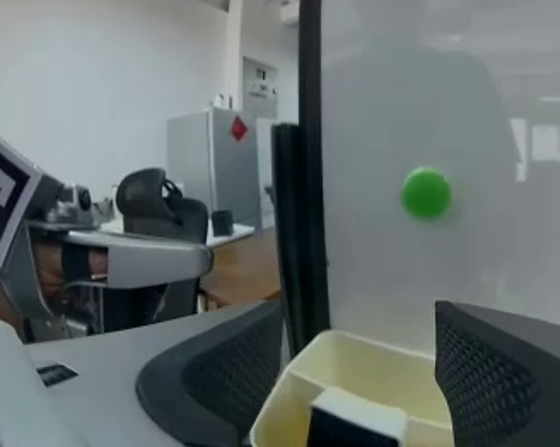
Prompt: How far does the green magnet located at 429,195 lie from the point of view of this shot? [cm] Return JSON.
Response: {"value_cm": 15.1}

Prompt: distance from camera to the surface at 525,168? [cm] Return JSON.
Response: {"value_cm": 11.3}

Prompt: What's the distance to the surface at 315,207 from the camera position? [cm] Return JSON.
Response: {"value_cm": 22.9}

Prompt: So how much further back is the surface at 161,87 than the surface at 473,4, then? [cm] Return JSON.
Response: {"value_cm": 240.7}

